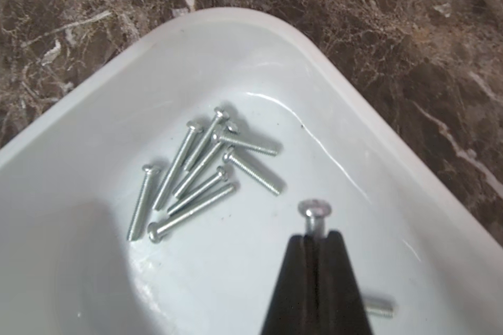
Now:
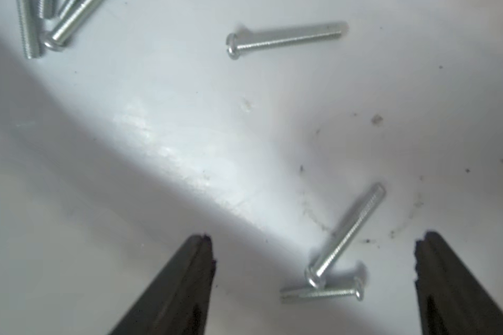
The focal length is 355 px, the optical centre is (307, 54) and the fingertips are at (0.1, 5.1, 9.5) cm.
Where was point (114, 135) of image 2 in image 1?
[163, 330]
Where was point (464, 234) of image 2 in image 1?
out of view
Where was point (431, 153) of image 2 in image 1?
out of view
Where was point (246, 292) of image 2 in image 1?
out of view
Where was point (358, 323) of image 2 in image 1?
out of view
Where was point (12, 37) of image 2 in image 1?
[123, 217]
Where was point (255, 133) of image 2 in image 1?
out of view
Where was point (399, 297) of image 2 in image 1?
out of view
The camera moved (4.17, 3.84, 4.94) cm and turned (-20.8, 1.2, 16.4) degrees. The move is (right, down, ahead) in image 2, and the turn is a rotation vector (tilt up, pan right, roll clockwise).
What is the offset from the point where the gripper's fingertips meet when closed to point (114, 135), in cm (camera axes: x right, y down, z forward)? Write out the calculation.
In image 1: (163, 330)
Lens distortion: small
With the camera's turn undone = (163, 330) rotated by (20.8, -1.2, -16.4) degrees = (235, 188)
Disparity in x = 235 − 114 = 121 px
Pixels from centre = 235 − 307 = -72 px
Depth = (focal length × move right − pixels from centre × move ahead) ÷ disparity = (355 × 4.17 − (-72) × 4.94) ÷ 121 = (1480.35 − (-355.68)) ÷ 121 = 1836.03 ÷ 121 = 15.2 cm
Right of the camera ≈ -8.3 cm
Down from the camera ≈ 3.2 cm
From the fingertips = (right, down, depth) − fingertips = (-8.3, 3.2, 15.2) − (0.1, 5.1, 9.5) = (-8.4, -1.9, 5.7) cm
Is that point where the fingertips would close? no
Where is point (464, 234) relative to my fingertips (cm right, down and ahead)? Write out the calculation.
In image 1: out of view, so can't triangulate
Depth ≈ 13.4 cm
Right of the camera ≈ 5.9 cm
Down from the camera ≈ 6.3 cm
From the fingertips = (right, down, depth) − fingertips = (5.9, 6.3, 13.4) − (0.1, 5.1, 9.5) = (5.8, 1.2, 3.9) cm
Is that point where the fingertips would close? no
